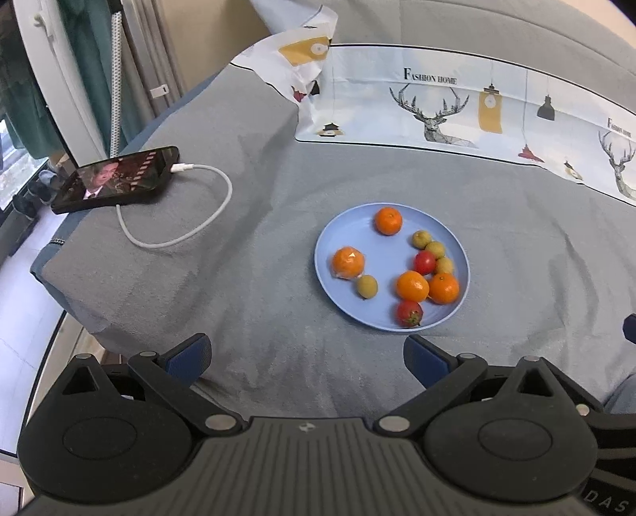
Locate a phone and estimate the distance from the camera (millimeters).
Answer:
(115,178), 249 millimeters

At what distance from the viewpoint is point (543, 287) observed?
32.8 centimetres

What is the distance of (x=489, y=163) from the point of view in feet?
1.64

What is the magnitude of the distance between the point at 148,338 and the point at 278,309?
16.5cm

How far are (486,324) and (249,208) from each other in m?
0.33

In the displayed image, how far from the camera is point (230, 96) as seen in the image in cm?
38.8

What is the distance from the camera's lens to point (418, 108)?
591 millimetres

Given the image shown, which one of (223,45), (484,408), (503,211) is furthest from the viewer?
(223,45)

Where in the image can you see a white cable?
[230,190]

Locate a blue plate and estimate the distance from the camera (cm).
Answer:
(350, 238), 39.6 cm

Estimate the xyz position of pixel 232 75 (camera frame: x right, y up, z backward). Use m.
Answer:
(-0.133, 0.325, -0.417)

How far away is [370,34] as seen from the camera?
19.45 inches

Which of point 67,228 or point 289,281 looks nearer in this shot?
point 67,228

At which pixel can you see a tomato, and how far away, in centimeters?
[408,312], 30.4 centimeters

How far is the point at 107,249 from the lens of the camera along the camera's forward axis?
0.698ft

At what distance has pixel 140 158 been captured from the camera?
0.27m

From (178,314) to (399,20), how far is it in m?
0.69

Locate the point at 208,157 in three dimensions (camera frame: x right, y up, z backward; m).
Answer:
(-0.116, 0.123, -0.307)

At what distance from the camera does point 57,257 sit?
0.19 m

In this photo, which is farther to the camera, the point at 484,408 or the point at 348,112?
the point at 348,112

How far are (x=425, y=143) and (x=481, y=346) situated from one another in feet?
1.42
